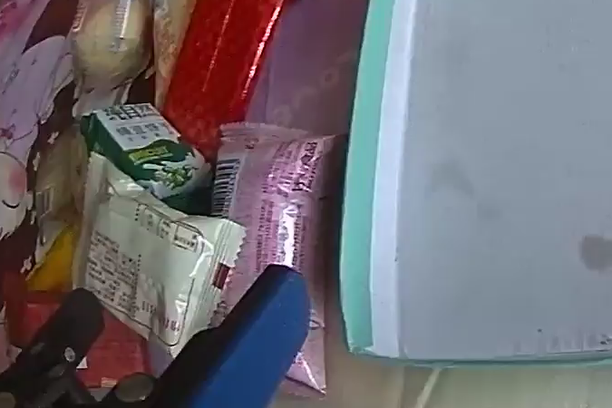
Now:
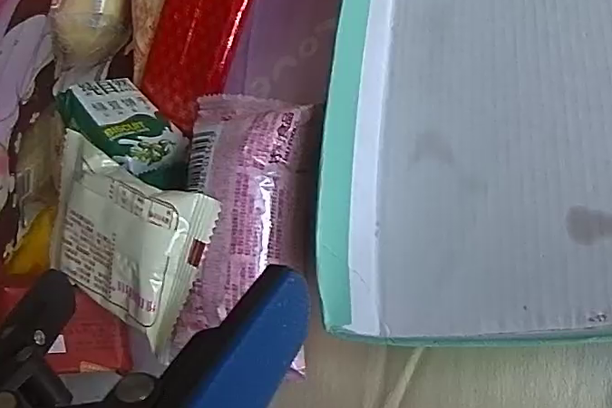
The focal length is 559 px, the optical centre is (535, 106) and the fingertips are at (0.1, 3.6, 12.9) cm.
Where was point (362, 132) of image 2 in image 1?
[382, 162]
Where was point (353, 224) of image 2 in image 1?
[374, 250]
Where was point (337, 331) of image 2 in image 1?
[359, 352]
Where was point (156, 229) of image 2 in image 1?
[182, 252]
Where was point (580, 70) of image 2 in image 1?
[594, 102]
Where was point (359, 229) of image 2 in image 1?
[380, 255]
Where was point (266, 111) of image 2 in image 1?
[289, 141]
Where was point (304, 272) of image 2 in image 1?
[324, 293]
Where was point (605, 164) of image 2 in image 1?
out of view
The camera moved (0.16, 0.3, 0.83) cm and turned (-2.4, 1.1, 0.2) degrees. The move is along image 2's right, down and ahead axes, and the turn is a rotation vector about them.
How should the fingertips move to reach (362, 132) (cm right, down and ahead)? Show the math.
Same point in image 1: (382, 162)
Lens distortion: too large to triangulate
Estimated depth: about 19.5 cm
Right of the camera: about -6.3 cm
Down from the camera: about 0.9 cm
From the fingertips = (right, down, depth) - fingertips = (-6.3, 0.9, 19.5) - (0.1, 3.6, 12.9) = (-6.4, -2.7, 6.6) cm
Between the fingers? no
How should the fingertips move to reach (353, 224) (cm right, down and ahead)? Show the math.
Same point in image 1: (374, 250)
Lens distortion: too large to triangulate
Estimated depth: about 17.5 cm
Right of the camera: about -6.0 cm
Down from the camera: about 3.9 cm
From the fingertips = (right, down, depth) - fingertips = (-6.0, 3.9, 17.5) - (0.1, 3.6, 12.9) = (-6.1, 0.3, 4.6) cm
Between the fingers? no
